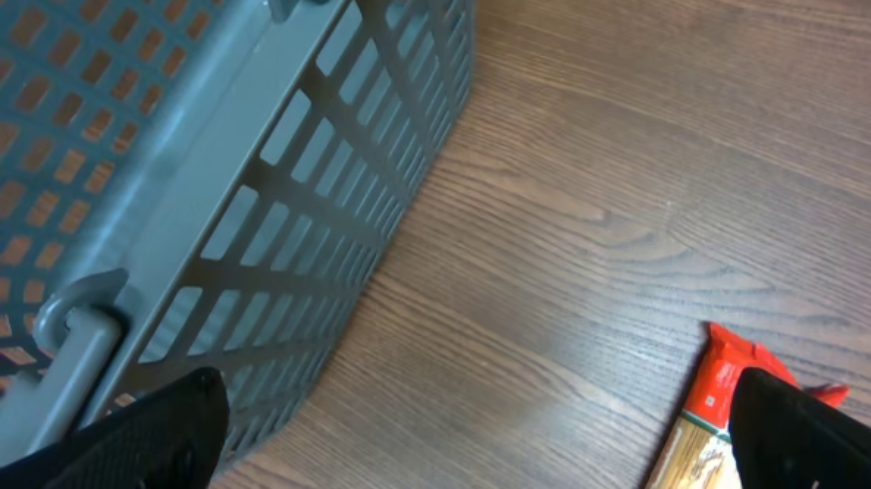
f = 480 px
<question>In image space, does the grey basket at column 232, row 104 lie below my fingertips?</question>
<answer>No.</answer>
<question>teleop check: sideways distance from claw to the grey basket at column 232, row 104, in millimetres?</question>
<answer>The left/right gap between the gripper fingers and the grey basket at column 232, row 104 measures 69 millimetres left.</answer>
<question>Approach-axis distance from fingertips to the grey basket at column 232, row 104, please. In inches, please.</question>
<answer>The gripper's remaining advance to be level with the grey basket at column 232, row 104 is 2.7 inches.</answer>
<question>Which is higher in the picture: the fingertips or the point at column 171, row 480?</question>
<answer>The fingertips are higher in the picture.</answer>
